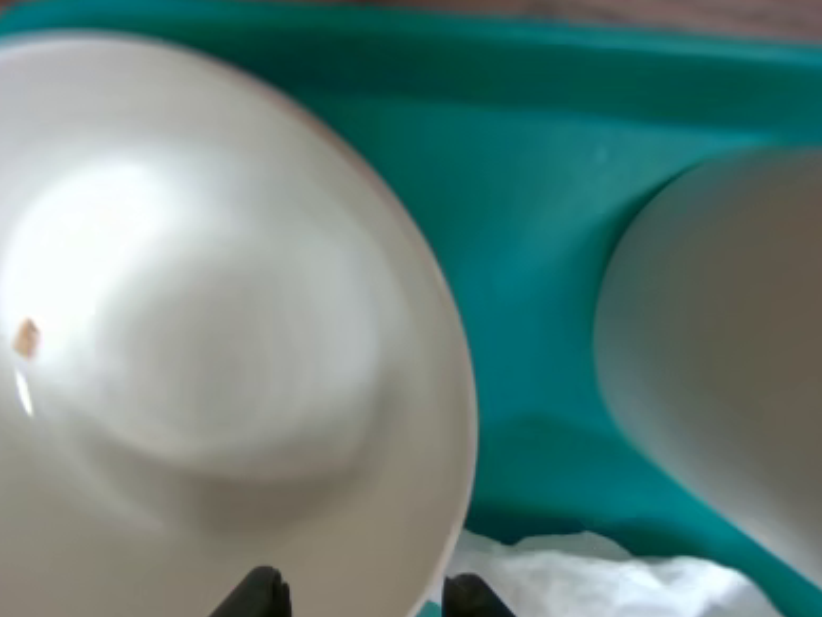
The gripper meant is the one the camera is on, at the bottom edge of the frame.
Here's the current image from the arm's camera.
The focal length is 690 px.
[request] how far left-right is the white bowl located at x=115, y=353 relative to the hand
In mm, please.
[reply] 58 millimetres left.
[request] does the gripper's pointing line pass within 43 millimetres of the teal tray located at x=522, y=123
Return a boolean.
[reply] False
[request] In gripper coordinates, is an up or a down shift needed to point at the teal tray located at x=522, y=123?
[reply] Up.
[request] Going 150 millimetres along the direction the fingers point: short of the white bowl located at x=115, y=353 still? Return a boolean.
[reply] False
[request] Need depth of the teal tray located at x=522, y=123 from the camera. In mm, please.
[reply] Approximately 141 millimetres.
